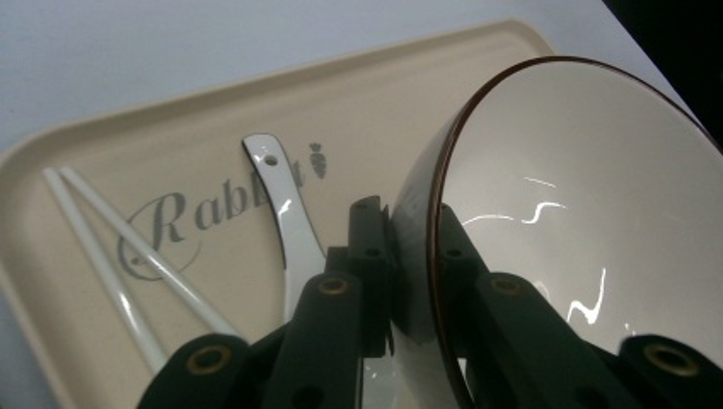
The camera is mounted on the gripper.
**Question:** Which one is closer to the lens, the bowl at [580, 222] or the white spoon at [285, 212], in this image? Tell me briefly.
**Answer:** Looks like the bowl.

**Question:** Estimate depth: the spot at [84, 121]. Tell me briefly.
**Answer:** 5.6 inches.

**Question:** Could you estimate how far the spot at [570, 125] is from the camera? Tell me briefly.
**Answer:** That's 3.9 inches.

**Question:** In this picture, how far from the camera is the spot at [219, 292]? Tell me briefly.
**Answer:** It's about 5.9 inches away.

